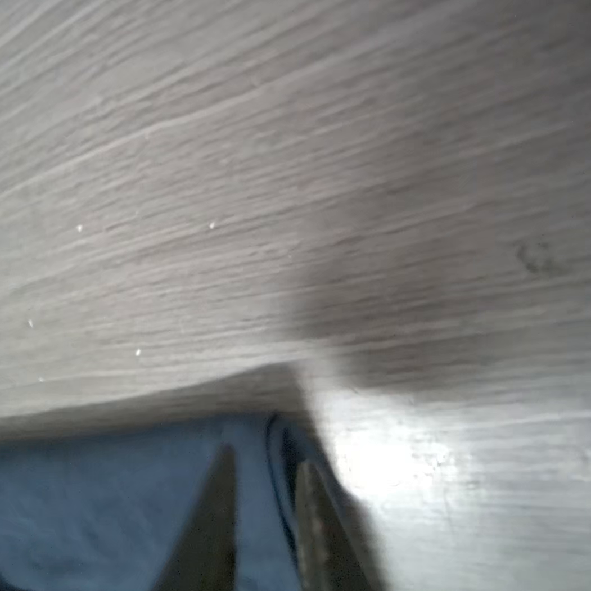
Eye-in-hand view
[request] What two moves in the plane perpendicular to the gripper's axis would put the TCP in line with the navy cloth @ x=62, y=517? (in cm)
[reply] left by 9.0, then down by 7.4
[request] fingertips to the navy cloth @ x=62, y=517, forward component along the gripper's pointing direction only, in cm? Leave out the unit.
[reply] 3.6
